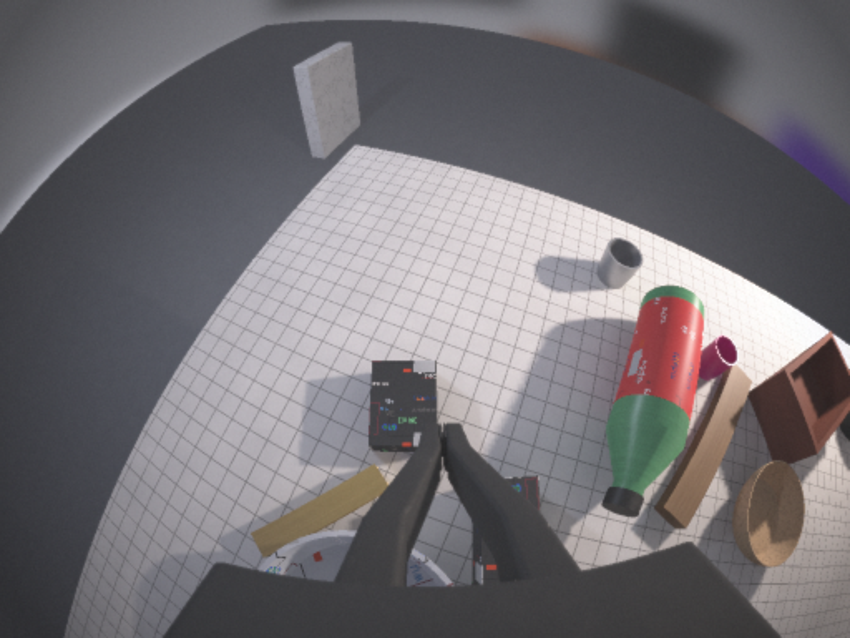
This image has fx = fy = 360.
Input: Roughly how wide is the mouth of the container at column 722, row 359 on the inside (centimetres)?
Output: 3
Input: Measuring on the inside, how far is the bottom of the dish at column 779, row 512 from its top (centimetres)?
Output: 3
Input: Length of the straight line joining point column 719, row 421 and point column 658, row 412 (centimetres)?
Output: 13
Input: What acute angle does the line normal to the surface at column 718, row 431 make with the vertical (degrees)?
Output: 1
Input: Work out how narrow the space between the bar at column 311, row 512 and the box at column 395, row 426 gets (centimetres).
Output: 1
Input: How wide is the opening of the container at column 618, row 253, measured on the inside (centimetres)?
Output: 4
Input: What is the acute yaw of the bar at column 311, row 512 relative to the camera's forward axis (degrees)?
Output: 55
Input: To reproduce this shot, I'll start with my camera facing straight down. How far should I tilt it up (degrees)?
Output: 31
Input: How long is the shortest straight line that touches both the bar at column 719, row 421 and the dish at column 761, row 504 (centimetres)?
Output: 4
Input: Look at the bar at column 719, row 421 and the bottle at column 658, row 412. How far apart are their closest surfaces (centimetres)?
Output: 3
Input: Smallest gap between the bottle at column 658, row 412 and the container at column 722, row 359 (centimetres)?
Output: 2
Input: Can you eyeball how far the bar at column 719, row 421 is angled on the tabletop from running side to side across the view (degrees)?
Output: 42
